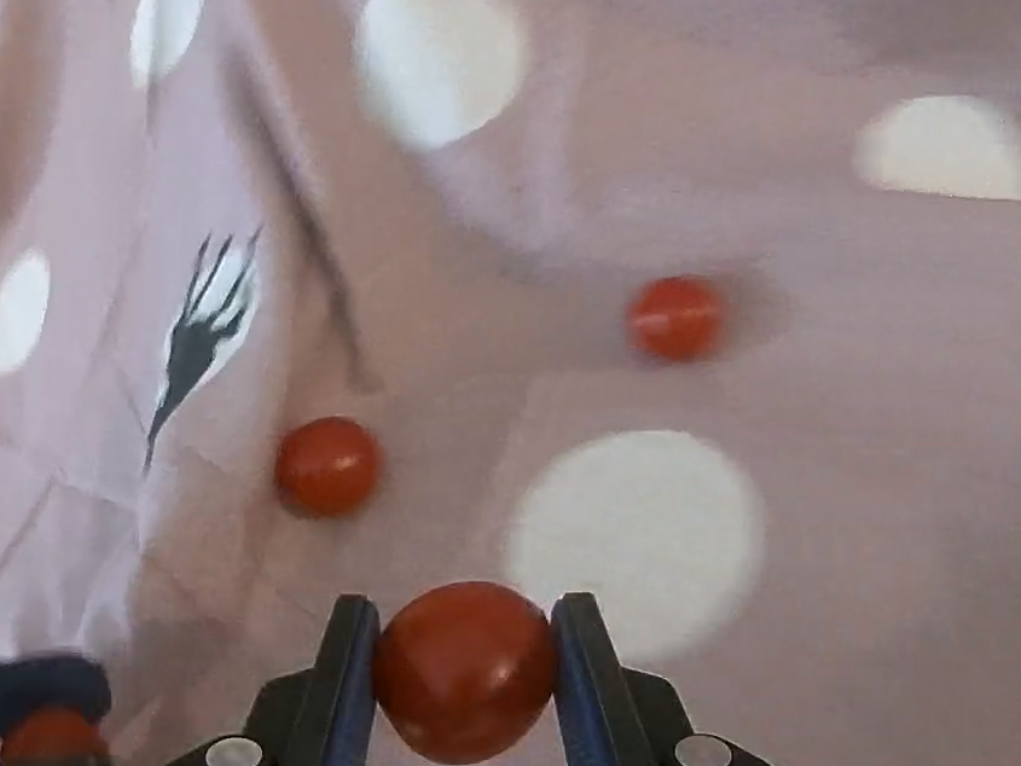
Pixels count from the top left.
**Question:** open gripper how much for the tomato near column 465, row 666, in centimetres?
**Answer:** 2.9 cm

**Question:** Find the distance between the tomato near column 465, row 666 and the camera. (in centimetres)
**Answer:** 10.8 cm

